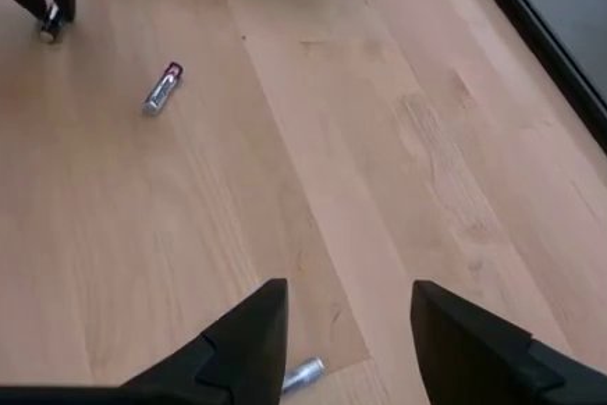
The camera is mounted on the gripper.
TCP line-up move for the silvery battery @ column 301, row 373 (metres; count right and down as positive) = (-0.016, 0.106)
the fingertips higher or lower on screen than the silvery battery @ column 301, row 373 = higher
